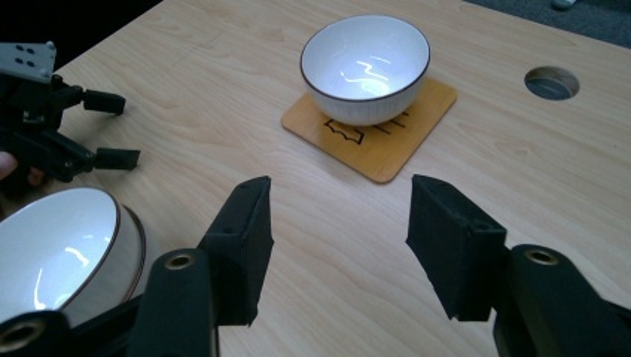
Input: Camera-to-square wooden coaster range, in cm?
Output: about 31.5cm
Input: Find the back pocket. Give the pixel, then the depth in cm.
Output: no back pocket visible
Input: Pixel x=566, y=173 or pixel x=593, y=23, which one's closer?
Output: pixel x=566, y=173
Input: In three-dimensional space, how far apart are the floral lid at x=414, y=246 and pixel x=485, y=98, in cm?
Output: floral lid not found
